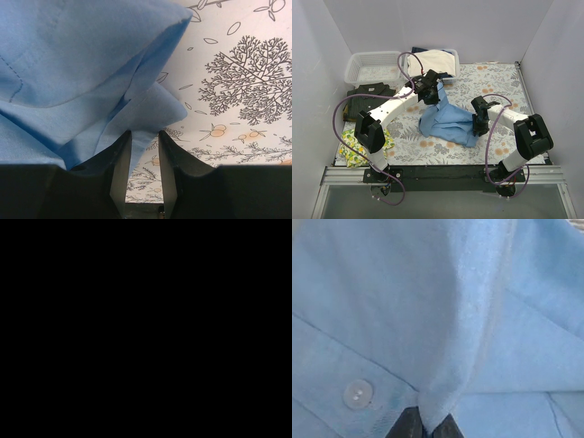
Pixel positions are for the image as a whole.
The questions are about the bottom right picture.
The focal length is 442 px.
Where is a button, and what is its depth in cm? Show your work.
Location: (356, 394)
Edges: (357, 379), (357, 409)
Size in pixels = 409 - 379 = 30 px
True size ≈ 1.5 cm
Distance from the camera = focal length × true size / size in pixels = 442 × 1.5 / 30 = 22.1 cm
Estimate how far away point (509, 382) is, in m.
0.299
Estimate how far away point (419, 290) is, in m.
0.206
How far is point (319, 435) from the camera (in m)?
0.242
